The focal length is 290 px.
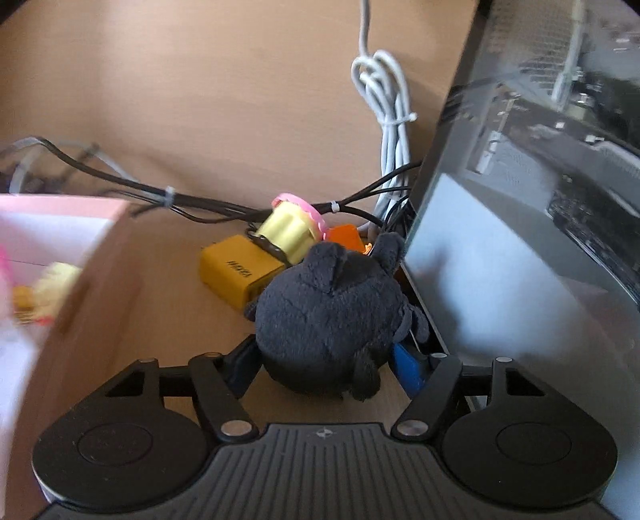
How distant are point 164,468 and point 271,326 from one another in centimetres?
7.7

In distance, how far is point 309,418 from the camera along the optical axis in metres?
0.156

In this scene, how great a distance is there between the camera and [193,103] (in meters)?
0.225

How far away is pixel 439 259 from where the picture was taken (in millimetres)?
202

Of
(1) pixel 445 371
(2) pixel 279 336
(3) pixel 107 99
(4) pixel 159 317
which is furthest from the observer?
(3) pixel 107 99

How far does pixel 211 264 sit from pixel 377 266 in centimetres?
12.7

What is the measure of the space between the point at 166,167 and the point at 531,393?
0.319 metres

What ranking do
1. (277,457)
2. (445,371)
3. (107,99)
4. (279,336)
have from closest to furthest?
1. (277,457)
2. (445,371)
3. (279,336)
4. (107,99)

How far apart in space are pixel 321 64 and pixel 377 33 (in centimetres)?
6.2

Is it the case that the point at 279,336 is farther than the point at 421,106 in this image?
No

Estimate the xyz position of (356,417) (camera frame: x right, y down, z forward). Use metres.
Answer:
(0.019, 0.089, 0.162)

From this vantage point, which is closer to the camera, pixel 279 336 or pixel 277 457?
pixel 277 457

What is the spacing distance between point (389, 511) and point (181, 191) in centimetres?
30.7

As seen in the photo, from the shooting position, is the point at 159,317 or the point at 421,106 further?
the point at 421,106

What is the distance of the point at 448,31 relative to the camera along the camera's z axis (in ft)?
0.669

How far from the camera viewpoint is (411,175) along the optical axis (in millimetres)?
261

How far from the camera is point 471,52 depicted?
0.501 feet

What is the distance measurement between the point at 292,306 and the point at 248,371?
31 millimetres

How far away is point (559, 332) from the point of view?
10.1cm

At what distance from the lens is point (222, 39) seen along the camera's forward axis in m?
0.194

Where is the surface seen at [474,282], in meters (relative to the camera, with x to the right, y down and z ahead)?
(0.090, 0.008, 0.165)

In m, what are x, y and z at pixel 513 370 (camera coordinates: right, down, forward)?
(0.058, 0.031, 0.075)

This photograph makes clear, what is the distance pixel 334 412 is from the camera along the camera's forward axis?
6.38 inches
